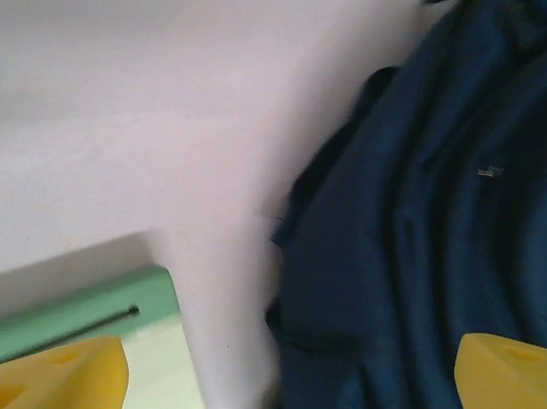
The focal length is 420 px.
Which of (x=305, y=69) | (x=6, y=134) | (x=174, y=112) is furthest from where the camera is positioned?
(x=305, y=69)

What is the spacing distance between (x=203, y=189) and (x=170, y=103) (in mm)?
40

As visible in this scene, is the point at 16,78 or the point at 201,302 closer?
the point at 16,78

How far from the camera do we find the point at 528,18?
0.765ft

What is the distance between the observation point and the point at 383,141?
19.0 centimetres

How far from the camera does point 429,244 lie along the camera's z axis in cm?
17.9

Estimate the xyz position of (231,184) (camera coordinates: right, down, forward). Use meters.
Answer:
(-0.020, -0.009, 0.197)

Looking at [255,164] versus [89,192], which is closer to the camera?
[89,192]

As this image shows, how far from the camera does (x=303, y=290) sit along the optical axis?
189 millimetres

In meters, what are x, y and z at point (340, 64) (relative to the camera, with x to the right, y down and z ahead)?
(0.038, -0.079, 0.232)

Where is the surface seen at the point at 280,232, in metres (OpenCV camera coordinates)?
(0.003, 0.014, 0.205)

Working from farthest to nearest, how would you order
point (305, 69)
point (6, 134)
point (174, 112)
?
point (305, 69) → point (174, 112) → point (6, 134)

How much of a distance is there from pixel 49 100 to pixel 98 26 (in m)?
0.036

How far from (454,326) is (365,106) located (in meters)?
0.126

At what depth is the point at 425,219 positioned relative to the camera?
181 mm

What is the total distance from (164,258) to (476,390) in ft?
0.432

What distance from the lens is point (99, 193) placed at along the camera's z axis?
6.54 inches

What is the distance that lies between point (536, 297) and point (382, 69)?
0.494 ft

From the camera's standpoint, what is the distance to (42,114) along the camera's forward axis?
15.6 cm

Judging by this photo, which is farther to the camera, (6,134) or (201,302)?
(201,302)

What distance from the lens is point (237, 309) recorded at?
0.653ft

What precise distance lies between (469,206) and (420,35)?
143 millimetres

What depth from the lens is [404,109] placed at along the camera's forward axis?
0.642ft
